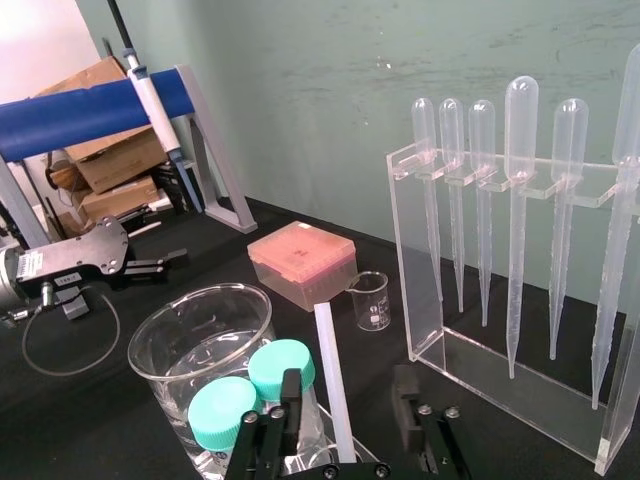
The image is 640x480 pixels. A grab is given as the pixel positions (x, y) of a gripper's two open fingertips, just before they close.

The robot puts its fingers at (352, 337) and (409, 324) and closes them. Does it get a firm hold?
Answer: No

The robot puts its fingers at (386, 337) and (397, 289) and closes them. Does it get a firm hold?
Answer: No

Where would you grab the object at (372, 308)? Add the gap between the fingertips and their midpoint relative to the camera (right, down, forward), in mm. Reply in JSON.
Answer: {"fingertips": [[340, 309], [400, 300]], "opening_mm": 62, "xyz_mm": [48, 60, 403]}

